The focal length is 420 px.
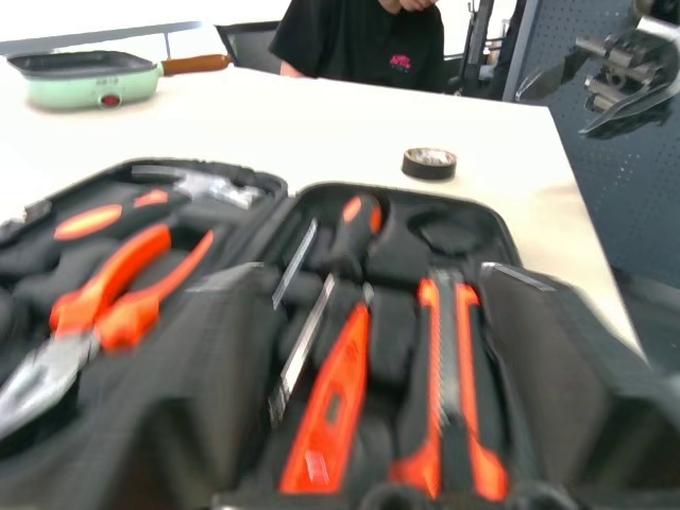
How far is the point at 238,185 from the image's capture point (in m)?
0.300

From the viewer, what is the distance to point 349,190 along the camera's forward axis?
295 mm

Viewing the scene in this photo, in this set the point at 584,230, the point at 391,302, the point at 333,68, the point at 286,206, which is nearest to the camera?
the point at 391,302

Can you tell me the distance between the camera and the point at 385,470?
0.135 metres

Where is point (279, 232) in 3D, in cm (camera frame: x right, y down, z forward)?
(-3.4, -1.6, 24.6)

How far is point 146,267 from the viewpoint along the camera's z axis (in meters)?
0.215

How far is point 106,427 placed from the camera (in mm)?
61

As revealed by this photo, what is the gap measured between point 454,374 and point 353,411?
46mm

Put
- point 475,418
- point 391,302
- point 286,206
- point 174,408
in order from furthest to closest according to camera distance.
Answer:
point 286,206, point 391,302, point 475,418, point 174,408

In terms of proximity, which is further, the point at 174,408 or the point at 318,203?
the point at 318,203

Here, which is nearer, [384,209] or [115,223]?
[115,223]

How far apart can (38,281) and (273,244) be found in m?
0.114

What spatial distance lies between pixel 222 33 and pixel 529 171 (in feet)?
3.009

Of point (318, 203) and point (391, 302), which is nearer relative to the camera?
point (391, 302)

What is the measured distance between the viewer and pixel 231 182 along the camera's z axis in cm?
30.2

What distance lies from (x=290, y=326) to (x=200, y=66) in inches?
24.98

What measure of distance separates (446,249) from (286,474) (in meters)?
0.166

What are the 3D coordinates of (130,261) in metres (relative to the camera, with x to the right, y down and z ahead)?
(-0.105, 0.001, 0.209)

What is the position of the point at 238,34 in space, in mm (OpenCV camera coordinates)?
(-269, -608, 1111)

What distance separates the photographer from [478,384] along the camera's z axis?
0.546ft

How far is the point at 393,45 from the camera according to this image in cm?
101.9

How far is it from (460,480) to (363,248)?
135 mm

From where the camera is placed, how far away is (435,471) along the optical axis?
0.134 metres
